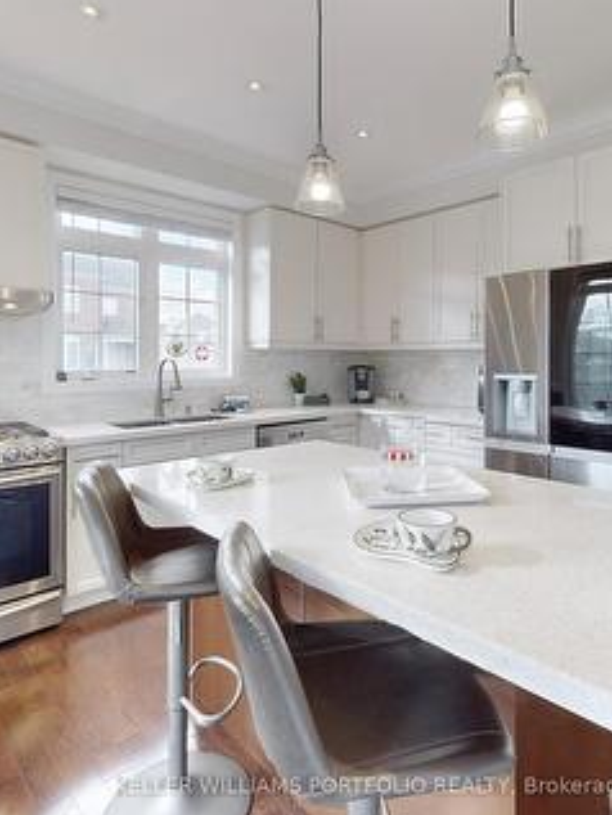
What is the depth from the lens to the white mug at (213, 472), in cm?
170.3
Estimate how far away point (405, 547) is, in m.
1.085
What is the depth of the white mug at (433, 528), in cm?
107.8
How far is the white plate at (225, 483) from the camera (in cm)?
171.8
